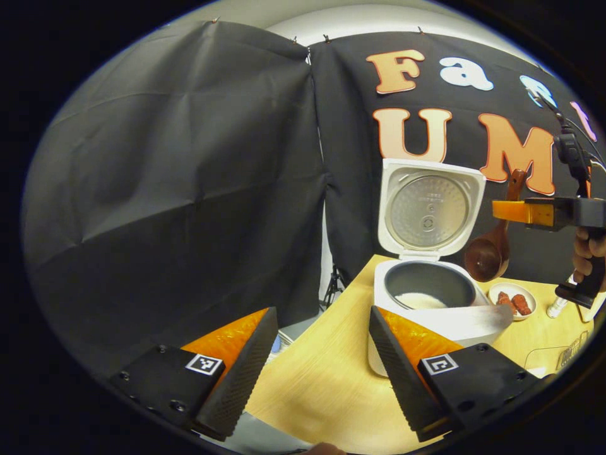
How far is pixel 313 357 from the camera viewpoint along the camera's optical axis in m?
0.324

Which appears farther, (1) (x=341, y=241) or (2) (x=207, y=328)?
(1) (x=341, y=241)

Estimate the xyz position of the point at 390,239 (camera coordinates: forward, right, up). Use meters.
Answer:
(0.439, 0.203, -0.031)

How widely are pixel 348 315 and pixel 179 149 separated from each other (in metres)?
0.668

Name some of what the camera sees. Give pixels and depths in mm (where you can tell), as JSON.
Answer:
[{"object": "table", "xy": [328, 379], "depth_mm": 266}, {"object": "open rice cooker", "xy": [423, 297], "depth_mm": 422}, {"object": "wooden spoon", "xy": [489, 253]}]

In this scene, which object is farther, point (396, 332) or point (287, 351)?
point (287, 351)

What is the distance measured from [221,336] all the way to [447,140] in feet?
2.862

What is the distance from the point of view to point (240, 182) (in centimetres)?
63.1

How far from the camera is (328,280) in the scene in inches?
49.58

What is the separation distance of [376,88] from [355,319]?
3.440 feet

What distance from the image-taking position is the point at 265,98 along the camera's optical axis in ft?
2.086

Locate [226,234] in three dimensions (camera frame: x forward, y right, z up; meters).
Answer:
(0.615, -0.246, -0.025)

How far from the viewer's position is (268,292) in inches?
32.17

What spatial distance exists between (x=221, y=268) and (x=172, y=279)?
0.590ft

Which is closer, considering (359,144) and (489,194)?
(489,194)

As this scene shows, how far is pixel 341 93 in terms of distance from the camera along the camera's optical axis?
0.808 metres

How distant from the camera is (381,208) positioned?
16.08 inches

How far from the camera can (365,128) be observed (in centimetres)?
82.5
